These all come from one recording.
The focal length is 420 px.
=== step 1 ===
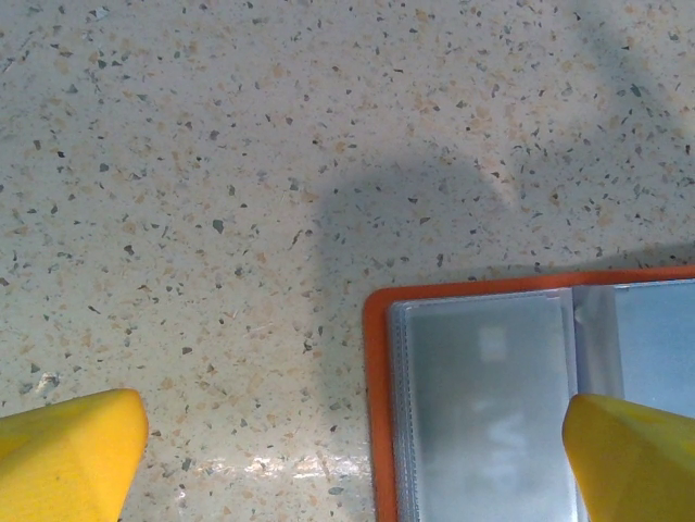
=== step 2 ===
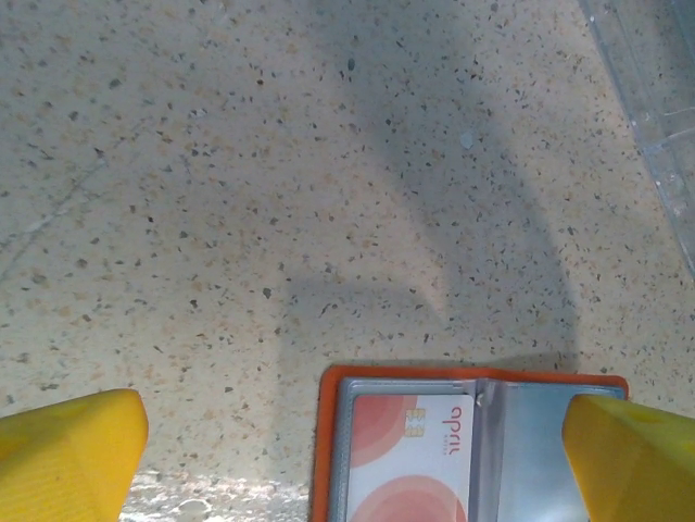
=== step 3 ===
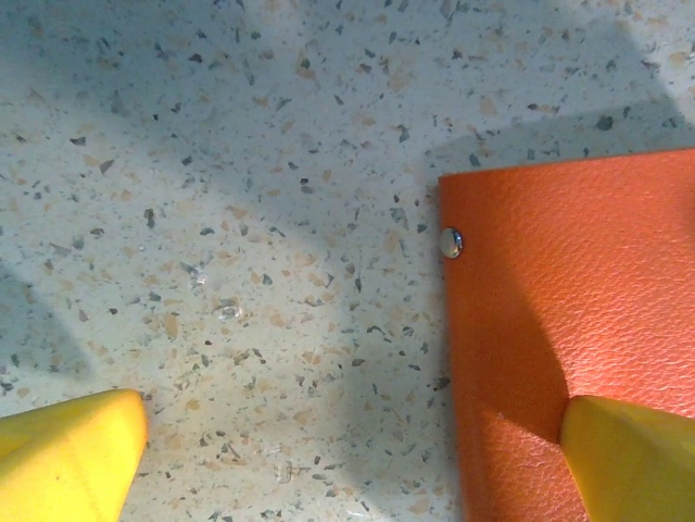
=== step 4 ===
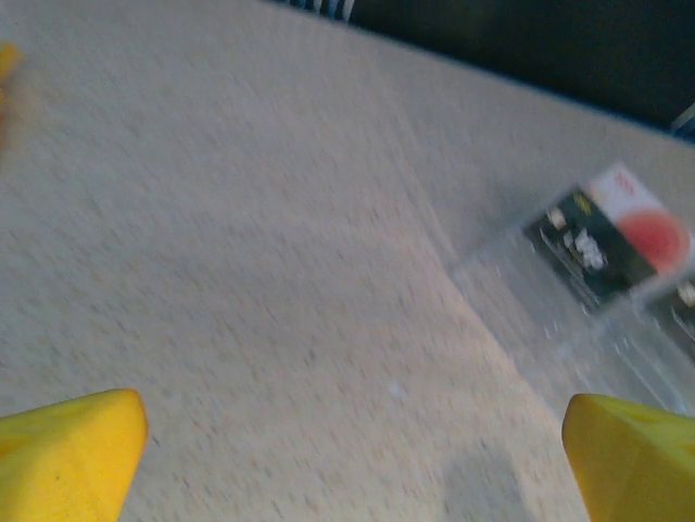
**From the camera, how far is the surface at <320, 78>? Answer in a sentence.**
The surface at <320, 78> lies at roughly 446 mm from the camera.

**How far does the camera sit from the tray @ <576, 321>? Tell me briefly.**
The tray @ <576, 321> is at a depth of 334 mm.

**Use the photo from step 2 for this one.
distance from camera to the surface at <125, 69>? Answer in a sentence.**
The camera is separated from the surface at <125, 69> by 159 mm.

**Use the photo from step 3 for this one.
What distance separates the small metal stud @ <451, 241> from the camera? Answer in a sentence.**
Seen from the camera, the small metal stud @ <451, 241> lies at a depth of 88 mm.

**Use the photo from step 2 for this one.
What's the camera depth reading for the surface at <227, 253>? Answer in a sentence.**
From the lens, the surface at <227, 253> is about 166 mm away.

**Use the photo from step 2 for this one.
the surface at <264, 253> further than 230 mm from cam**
no

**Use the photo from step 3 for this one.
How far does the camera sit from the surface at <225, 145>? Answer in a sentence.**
Measured from the camera, the surface at <225, 145> is 92 mm away.

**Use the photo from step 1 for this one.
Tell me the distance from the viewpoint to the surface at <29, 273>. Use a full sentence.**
The distance from the camera to the surface at <29, 273> comes out to 126 mm.

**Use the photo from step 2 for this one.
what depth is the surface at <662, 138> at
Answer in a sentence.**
The camera is separated from the surface at <662, 138> by 238 mm.

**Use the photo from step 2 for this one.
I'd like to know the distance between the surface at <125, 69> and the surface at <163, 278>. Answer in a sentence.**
In the real scene, the surface at <125, 69> and the surface at <163, 278> are separated by 81 mm, point to point.

